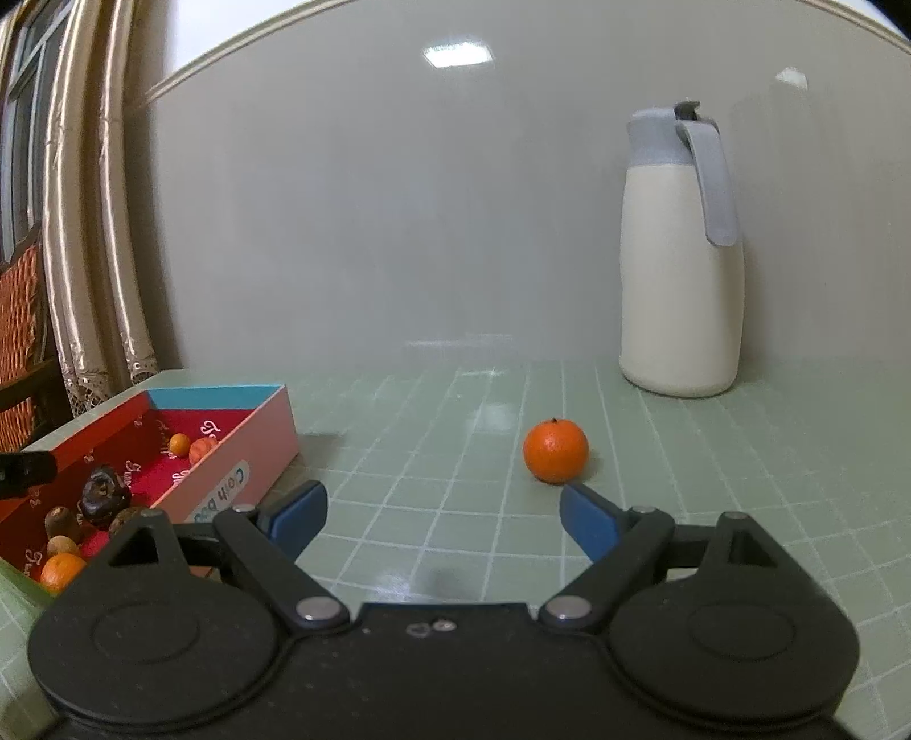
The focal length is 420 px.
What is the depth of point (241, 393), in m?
0.308
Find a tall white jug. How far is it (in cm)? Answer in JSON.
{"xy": [681, 250], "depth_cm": 29.3}
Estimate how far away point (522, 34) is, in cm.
36.0
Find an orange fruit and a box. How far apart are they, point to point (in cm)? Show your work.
Orange fruit: at (555, 451), depth: about 24.0 cm
Box: at (251, 422), depth: about 25.1 cm
Offset across the image: about 18.9 cm
Depth offset = 25.1 - 24.0 = 1.1 cm
Distance = sqrt(offset across the image^2 + depth offset^2) = sqrt(18.9^2 + 1.1^2) = 18.9 cm
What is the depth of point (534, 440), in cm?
24.9
